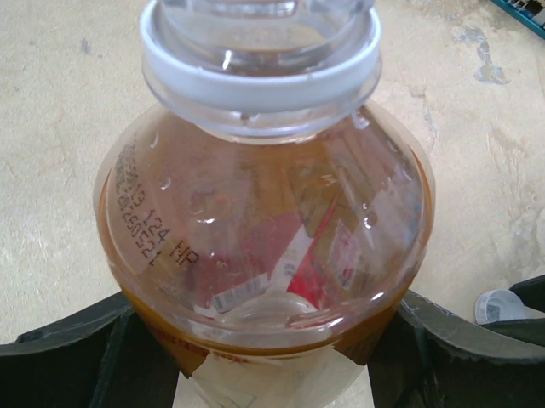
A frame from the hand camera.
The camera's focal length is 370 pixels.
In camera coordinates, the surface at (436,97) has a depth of 27.4 centimeters.
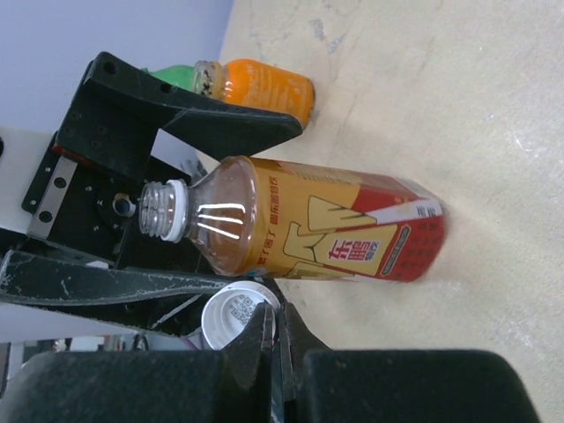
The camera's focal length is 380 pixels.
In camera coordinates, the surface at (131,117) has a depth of 23.0 centimeters.
